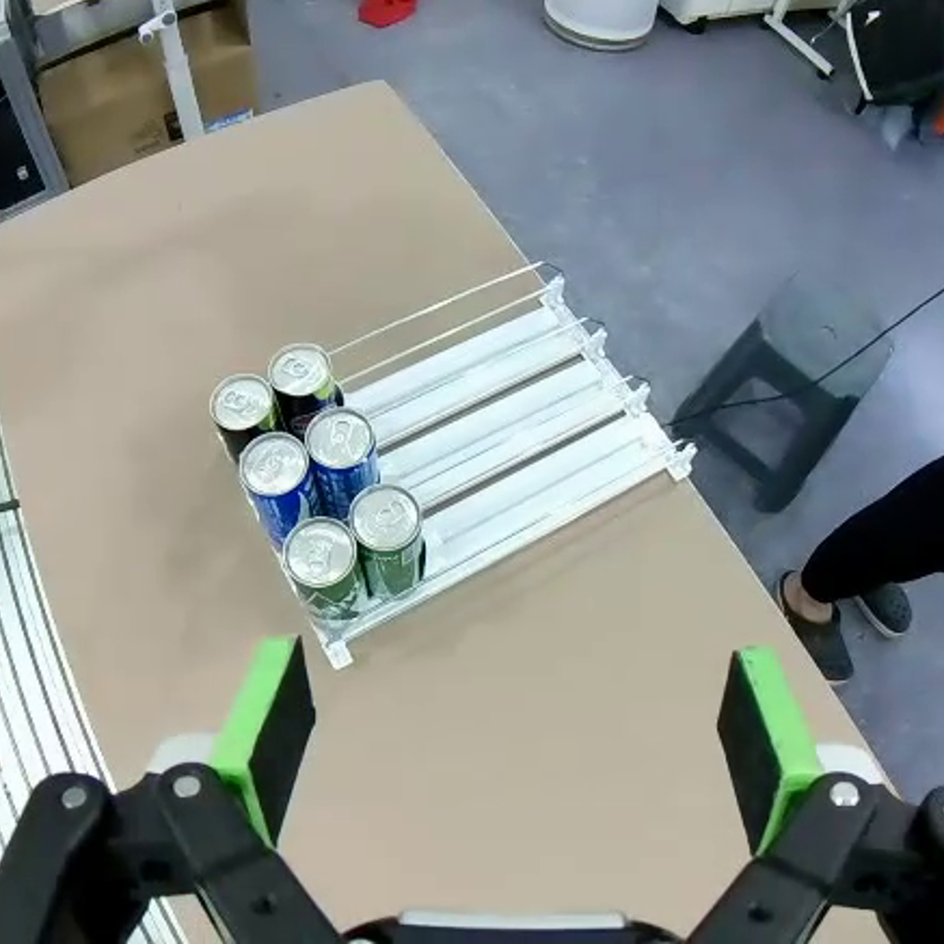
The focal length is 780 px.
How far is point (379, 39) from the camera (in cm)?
238.4
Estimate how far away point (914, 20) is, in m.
1.921
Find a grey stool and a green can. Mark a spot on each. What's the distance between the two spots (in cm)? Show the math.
Grey stool: at (811, 329), depth ≈ 144.8 cm
Green can: at (387, 521), depth ≈ 54.4 cm
Difference across the image ≈ 74.5 cm
Depth difference = 144.8 - 54.4 = 90.4 cm
Straight-line distance = sqrt(difference across the image^2 + depth difference^2) = sqrt(74.5^2 + 90.4^2) = 117.1 cm
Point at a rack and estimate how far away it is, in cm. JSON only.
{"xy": [513, 430], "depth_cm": 74.0}
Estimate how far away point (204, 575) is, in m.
0.652
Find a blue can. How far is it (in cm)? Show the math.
Pixel: (340, 437)
Edges: (312, 470), (375, 455)
Apparent size = sqrt((375 - 312)^2 + (470 - 455)^2) = 65 px
Real size ≈ 4.8 cm
Distance = focal length * real size / apparent size = 780 * 4.8 / 65 = 57.6 cm
